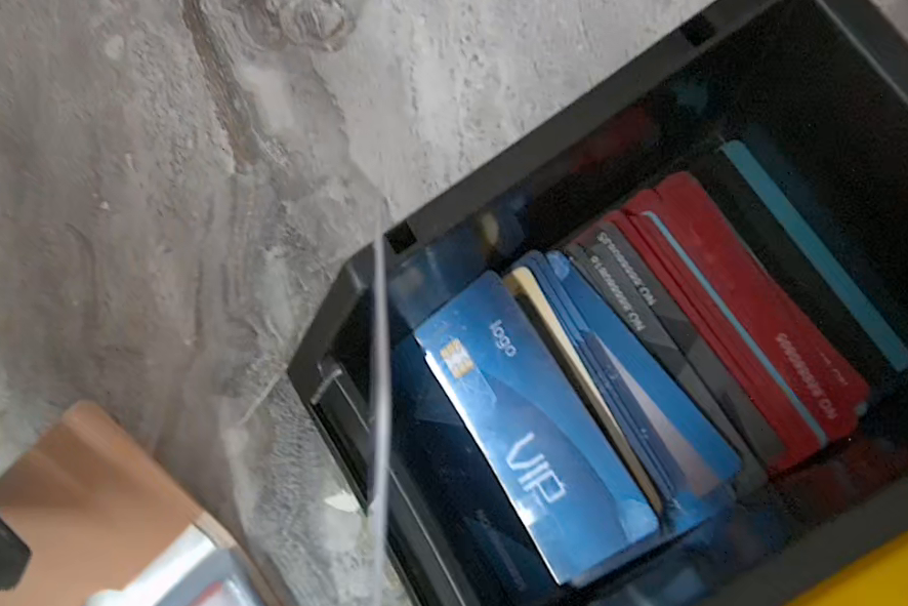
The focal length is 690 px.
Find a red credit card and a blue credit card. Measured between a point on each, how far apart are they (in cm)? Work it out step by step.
Red credit card: pixel (807, 389), depth ≈ 20.7 cm
Blue credit card: pixel (574, 495), depth ≈ 21.6 cm
Offset in the image plane ≈ 7.5 cm
Depth offset = 21.6 - 20.7 = 0.9 cm
Straight-line distance = sqrt(offset in the image plane^2 + depth offset^2) = sqrt(7.5^2 + 0.9^2) = 7.6 cm
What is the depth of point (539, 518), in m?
0.221
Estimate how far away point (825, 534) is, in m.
0.151
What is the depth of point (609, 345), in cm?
22.2
